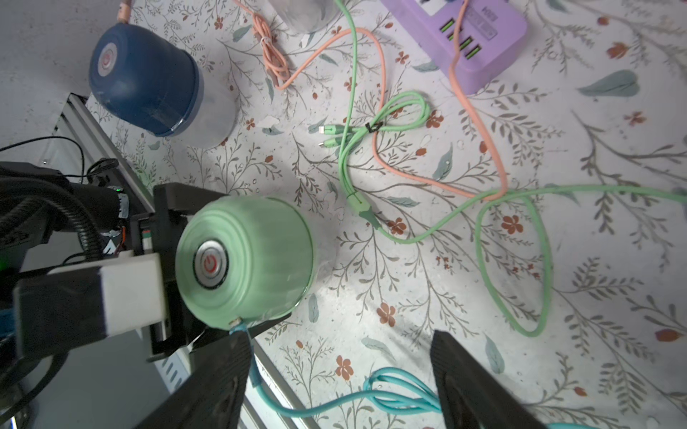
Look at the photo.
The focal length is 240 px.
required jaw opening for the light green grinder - 9 centimeters.
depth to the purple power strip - 18 centimeters.
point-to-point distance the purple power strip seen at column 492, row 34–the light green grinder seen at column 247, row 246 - 22 centimeters.
